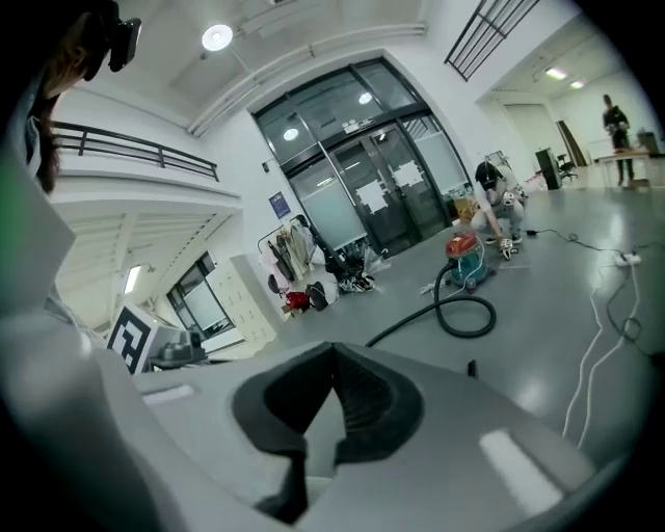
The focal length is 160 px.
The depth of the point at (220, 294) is 2806 millimetres.
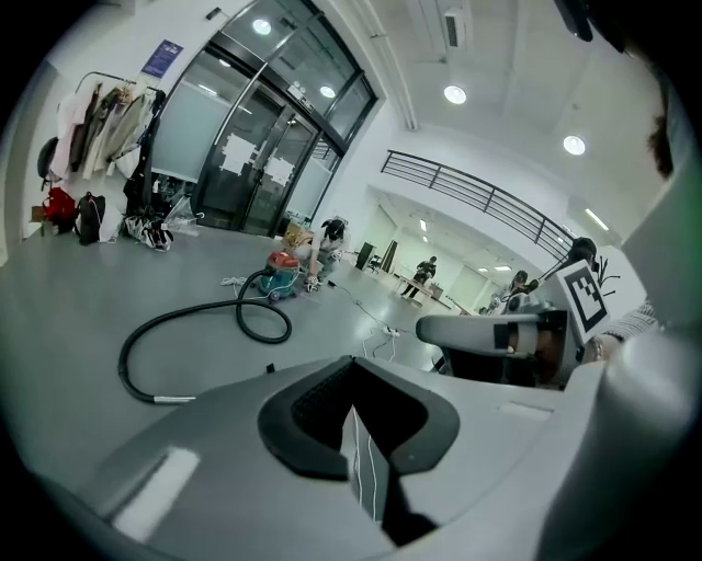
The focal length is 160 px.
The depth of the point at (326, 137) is 2915 millimetres.
